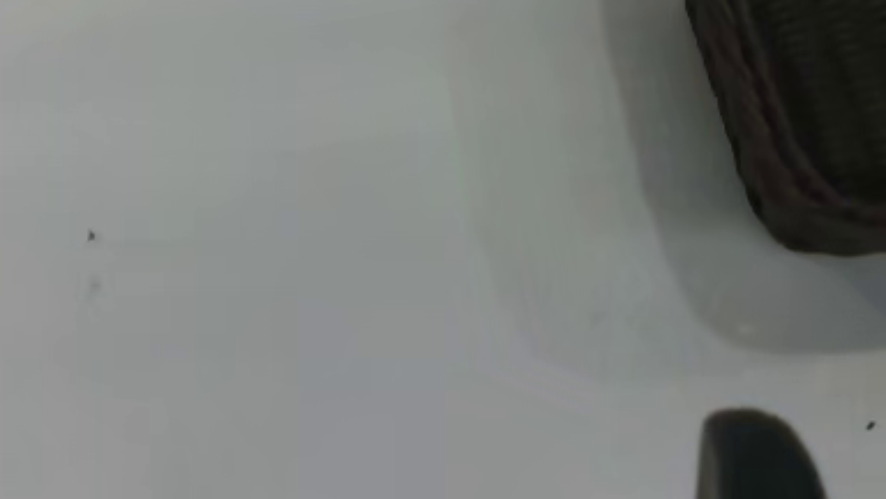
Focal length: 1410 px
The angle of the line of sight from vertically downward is 24 degrees.
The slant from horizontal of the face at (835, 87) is 1 degree.
